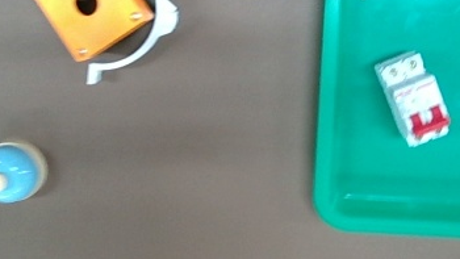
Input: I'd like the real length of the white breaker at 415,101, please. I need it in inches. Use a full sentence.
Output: The span of the white breaker at 415,101 along its longest direction is 3.0 inches.
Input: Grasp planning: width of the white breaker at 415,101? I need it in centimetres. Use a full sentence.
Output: The white breaker at 415,101 is approximately 4.1 centimetres in width.
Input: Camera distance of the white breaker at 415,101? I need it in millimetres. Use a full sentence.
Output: The white breaker at 415,101 lies at roughly 422 millimetres from the camera.
